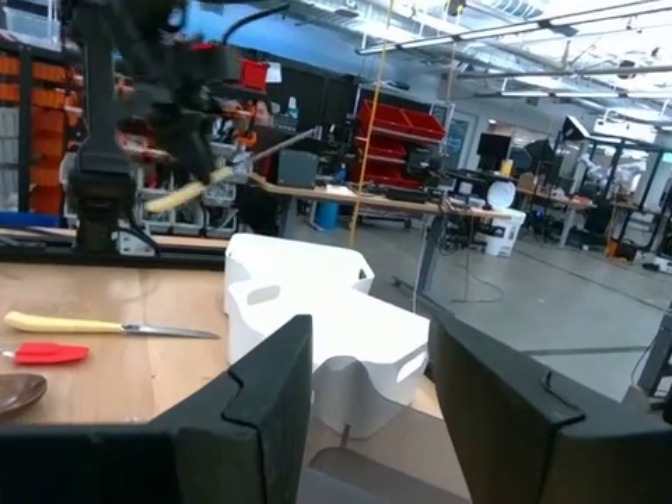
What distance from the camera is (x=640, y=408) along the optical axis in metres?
2.099

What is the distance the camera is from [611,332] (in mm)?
3489

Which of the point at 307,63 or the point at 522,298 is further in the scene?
the point at 307,63

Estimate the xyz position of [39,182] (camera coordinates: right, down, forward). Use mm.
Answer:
(-1517, -355, 2274)

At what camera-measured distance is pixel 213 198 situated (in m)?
2.227

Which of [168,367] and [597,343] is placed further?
[597,343]

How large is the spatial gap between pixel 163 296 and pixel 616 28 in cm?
559.2

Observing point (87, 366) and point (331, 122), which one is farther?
point (331, 122)

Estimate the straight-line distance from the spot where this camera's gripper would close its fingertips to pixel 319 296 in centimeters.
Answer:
42.1

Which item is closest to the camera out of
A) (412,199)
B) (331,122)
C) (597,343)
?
(412,199)

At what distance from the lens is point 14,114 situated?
216.0 cm

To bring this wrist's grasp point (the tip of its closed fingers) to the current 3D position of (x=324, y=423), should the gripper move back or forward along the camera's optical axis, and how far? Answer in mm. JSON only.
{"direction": "forward", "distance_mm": 294}

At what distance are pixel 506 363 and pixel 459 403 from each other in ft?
0.049

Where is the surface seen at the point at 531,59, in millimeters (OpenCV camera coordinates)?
(2248, -2218, 5266)

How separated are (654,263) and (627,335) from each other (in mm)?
2418

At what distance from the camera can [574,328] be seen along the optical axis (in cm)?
344.0

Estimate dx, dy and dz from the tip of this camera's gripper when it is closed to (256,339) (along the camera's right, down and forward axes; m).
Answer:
(-0.084, 0.065, 0.326)

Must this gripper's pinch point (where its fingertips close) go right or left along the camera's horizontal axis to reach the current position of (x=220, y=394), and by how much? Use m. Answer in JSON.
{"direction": "left", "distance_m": 0.025}

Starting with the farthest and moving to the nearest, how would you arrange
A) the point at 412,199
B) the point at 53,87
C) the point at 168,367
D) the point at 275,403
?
the point at 412,199 → the point at 53,87 → the point at 168,367 → the point at 275,403

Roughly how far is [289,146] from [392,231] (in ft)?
9.931

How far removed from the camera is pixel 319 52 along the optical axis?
16.168ft

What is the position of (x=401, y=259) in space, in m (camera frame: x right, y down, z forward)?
(0.595, 0.071, 4.185)

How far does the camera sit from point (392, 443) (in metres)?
0.399

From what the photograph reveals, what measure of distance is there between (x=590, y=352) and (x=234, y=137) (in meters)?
2.647

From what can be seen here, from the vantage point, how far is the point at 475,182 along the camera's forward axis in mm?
4406

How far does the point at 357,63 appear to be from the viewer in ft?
16.556

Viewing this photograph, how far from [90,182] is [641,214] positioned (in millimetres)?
6261
